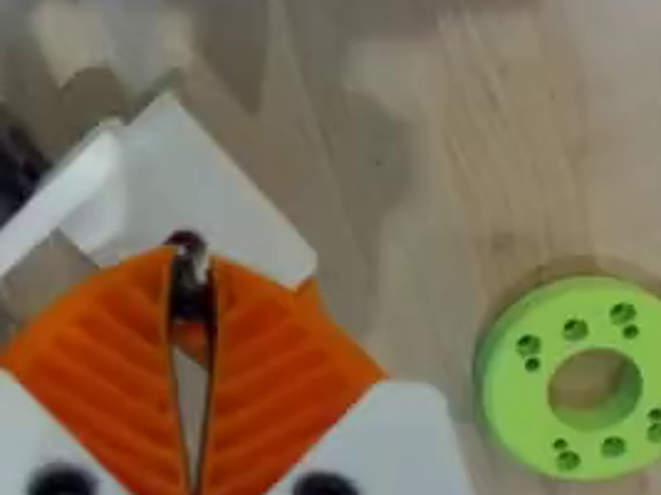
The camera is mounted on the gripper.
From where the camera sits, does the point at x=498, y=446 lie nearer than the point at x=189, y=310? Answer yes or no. No
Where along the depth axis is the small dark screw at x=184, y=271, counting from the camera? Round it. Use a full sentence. From the lens, the small dark screw at x=184, y=271 is about 18 centimeters away.
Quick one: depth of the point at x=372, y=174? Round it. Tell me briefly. The depth at the point at x=372, y=174 is 38 centimeters.
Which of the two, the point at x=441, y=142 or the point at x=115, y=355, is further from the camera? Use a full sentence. Out of the point at x=441, y=142 and the point at x=115, y=355, the one further from the camera is the point at x=441, y=142.
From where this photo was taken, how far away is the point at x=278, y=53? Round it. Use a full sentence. The range from the camera to the point at x=278, y=53 is 36 centimeters.
